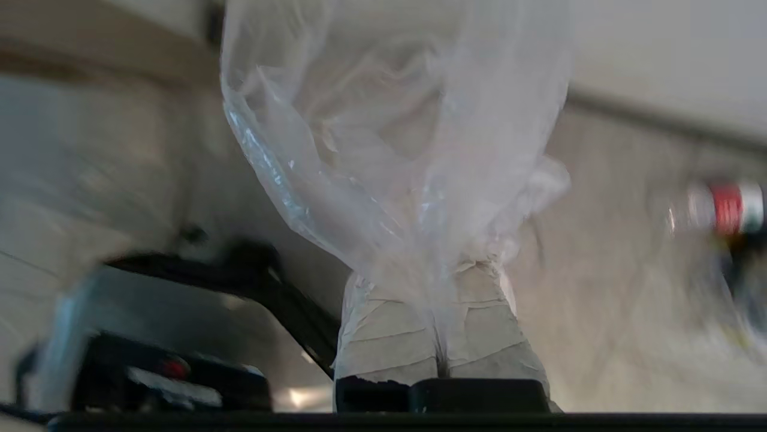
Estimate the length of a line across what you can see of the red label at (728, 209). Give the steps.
Real size ≈ 7.1 cm
Opposite edges: (725, 185), (731, 233)
Size in pixels = sqrt((731 - 725)^2 + (233 - 185)^2) = 48 px
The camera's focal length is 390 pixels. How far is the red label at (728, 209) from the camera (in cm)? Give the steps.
Depth = focal length * real size / size in pixels = 390 * 7.1 / 48 = 57.7 cm
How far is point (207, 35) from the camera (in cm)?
65.9
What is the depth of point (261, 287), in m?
0.500
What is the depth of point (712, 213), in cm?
56.9
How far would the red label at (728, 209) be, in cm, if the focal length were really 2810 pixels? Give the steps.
Depth = focal length * real size / size in pixels = 2810 * 7.1 / 48 = 415.6 cm
